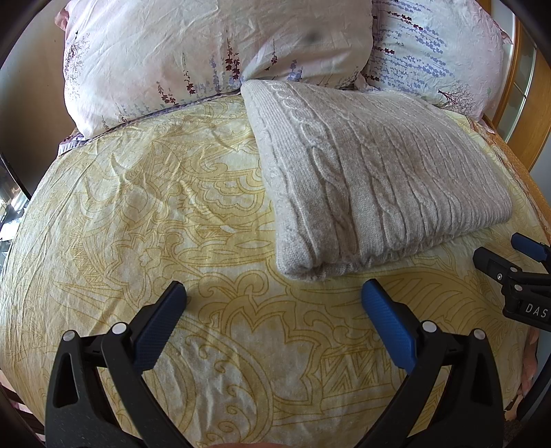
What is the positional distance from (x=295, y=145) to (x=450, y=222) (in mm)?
107

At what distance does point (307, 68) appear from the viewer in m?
0.245

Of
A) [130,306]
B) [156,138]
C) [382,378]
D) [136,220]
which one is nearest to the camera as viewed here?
[382,378]

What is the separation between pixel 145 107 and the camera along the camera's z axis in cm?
23.1

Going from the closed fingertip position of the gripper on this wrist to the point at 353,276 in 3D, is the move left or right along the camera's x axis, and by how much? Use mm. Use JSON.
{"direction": "right", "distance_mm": 47}

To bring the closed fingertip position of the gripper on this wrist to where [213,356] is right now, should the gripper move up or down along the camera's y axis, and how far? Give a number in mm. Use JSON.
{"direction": "down", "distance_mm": 32}

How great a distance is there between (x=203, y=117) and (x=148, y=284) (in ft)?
0.713

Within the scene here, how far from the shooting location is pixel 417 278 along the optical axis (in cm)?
11.3

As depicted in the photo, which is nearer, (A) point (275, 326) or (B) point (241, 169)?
(A) point (275, 326)

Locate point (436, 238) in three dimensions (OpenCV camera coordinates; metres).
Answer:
(0.109, 0.009, 0.112)

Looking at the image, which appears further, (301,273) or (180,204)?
(180,204)

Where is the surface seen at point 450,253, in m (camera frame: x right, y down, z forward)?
(0.138, 0.023, 0.122)

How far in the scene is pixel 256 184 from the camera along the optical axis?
0.161 metres

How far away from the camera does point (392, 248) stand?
0.097 meters

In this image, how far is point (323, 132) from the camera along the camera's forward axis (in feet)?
0.338

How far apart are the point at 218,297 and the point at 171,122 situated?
236 mm

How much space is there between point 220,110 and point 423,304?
0.300 metres

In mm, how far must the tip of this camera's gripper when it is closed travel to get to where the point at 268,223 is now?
37

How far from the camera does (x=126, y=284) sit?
0.110 metres

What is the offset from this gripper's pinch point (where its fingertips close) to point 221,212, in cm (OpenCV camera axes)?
(-3.7, -4.3, 1.5)

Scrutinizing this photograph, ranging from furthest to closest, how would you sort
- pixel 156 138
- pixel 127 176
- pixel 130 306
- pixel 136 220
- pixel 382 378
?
pixel 156 138 > pixel 127 176 > pixel 136 220 > pixel 130 306 > pixel 382 378

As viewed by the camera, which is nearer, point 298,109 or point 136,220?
point 298,109

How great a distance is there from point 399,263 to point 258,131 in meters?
0.129

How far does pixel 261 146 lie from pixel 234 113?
0.507 feet

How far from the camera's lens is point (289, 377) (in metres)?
0.084

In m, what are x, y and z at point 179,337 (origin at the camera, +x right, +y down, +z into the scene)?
(-0.051, 0.061, 0.094)

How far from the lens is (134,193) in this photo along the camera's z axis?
157 millimetres
